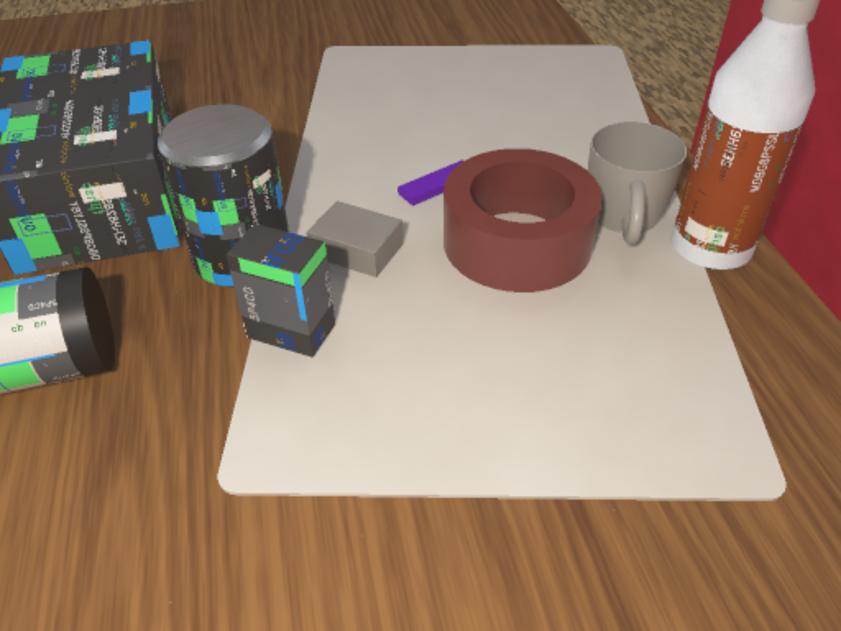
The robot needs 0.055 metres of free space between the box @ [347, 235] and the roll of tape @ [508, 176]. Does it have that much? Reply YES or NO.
NO
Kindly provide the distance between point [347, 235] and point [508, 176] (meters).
0.135 metres
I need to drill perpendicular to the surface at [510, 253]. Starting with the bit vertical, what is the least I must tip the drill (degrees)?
90°
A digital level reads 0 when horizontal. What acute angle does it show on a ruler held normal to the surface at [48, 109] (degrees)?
90°
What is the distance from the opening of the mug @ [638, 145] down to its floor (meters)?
0.058 metres
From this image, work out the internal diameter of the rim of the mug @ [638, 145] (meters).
0.068 metres
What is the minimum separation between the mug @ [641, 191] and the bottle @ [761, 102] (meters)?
0.007 metres
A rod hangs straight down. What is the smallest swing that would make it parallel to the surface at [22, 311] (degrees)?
64°
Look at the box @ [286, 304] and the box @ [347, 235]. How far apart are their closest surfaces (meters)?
0.055 metres
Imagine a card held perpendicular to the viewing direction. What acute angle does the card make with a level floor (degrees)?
46°
